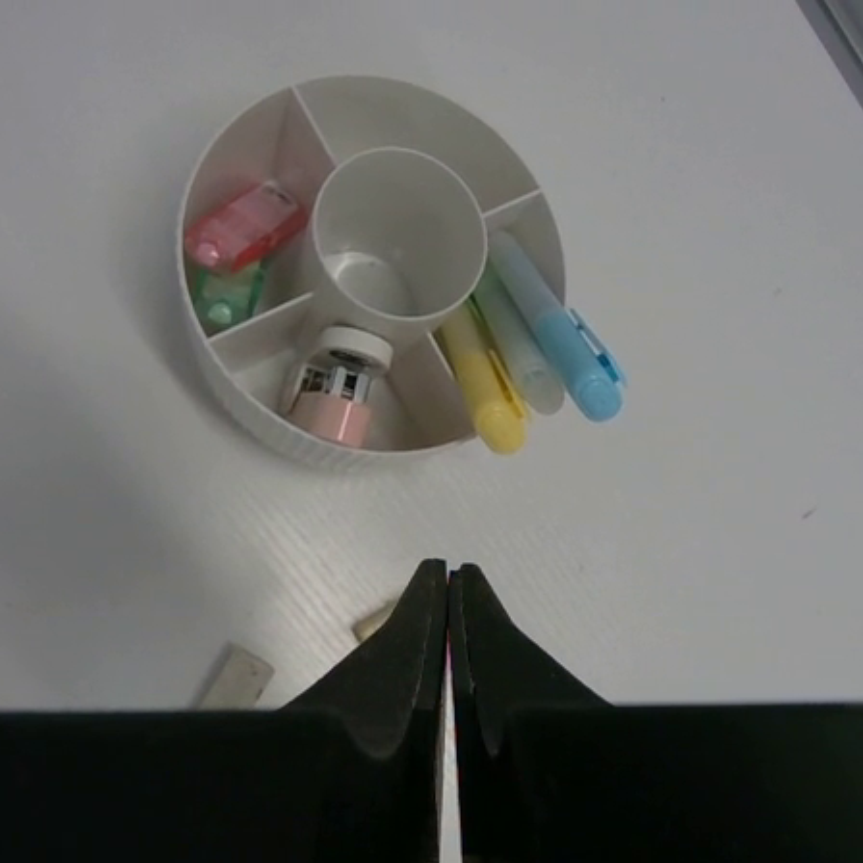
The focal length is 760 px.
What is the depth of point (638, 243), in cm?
42.9
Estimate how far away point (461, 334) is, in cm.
28.6
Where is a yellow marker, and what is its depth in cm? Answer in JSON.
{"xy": [496, 409], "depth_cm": 25.8}
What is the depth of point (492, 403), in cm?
25.9
